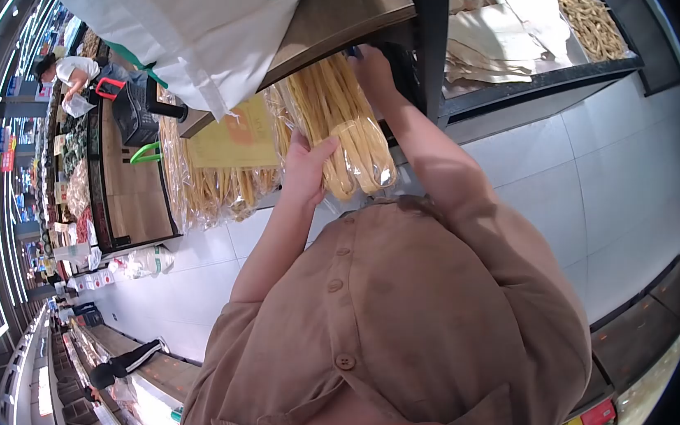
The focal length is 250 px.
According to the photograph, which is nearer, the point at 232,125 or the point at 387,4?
the point at 387,4

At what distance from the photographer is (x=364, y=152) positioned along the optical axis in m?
0.348

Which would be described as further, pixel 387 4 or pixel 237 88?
pixel 237 88

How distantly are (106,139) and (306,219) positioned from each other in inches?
91.34

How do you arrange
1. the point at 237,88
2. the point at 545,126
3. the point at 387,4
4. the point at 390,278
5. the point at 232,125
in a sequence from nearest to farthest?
the point at 387,4 → the point at 237,88 → the point at 390,278 → the point at 232,125 → the point at 545,126

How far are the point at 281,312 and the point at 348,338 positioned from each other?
0.271ft

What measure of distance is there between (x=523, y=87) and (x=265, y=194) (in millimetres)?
589

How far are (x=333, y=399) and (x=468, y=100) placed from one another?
1.683 ft

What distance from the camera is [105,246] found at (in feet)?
4.124

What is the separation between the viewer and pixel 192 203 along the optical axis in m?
0.513

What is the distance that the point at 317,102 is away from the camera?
0.352 meters

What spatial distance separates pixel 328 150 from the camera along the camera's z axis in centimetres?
34.8

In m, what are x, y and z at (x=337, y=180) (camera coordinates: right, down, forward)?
(-0.004, -0.045, 0.357)

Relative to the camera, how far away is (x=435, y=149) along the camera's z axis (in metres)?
0.330

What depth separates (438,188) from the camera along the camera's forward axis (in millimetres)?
346

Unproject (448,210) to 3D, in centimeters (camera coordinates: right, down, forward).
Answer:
(15.5, -0.2, 33.7)

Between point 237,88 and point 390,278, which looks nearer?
point 237,88

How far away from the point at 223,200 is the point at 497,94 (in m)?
0.625

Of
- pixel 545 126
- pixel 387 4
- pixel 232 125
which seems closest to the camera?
pixel 387 4

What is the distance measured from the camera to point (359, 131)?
34.4 centimetres

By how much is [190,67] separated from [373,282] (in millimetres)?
228

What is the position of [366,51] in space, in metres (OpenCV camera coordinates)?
(0.051, -0.281, 0.377)

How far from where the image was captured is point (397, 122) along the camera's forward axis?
1.202 feet
